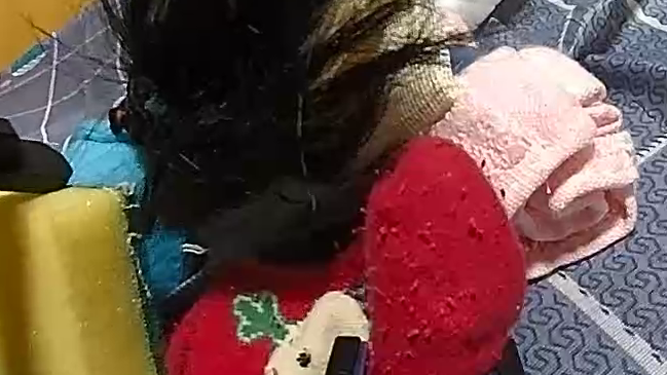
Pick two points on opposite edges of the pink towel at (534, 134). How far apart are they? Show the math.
True size ≈ 5.3 cm
Opposite edges: (483, 56), (608, 244)
Apparent size = √((608 - 483)² + (244 - 56)²) = 226 px
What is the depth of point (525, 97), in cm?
13.9
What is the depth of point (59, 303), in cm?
13.8
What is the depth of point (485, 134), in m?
0.14
